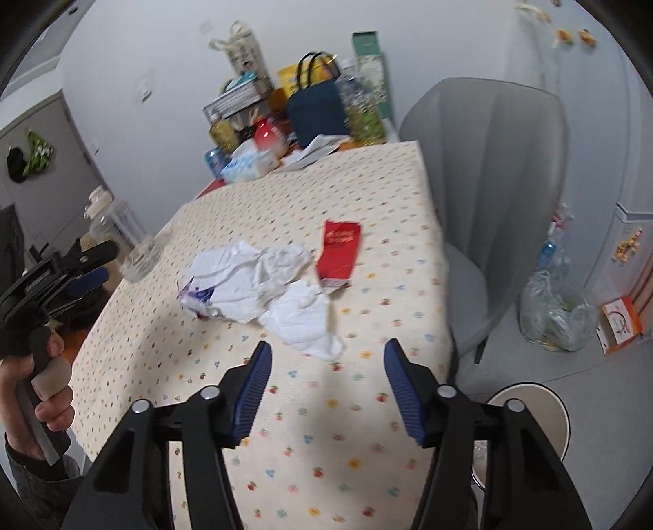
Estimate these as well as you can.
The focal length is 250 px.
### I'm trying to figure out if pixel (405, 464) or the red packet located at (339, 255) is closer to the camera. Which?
pixel (405, 464)

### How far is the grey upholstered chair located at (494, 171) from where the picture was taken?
roughly 41.7 centimeters

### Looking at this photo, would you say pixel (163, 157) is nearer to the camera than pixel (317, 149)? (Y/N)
N

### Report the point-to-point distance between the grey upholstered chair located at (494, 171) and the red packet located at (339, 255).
roughly 42.7 centimeters

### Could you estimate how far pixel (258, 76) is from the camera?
roughly 68.3 centimeters

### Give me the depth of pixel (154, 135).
roughly 95.4 centimeters

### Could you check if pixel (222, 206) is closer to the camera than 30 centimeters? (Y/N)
N

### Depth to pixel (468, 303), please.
roughly 51.0 centimeters

